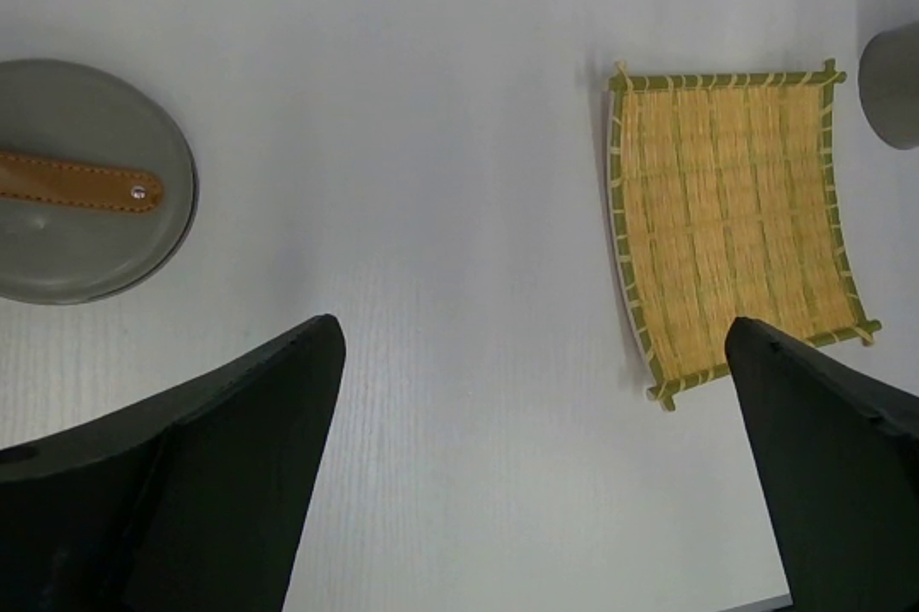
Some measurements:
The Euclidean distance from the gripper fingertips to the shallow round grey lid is 26.1 cm.
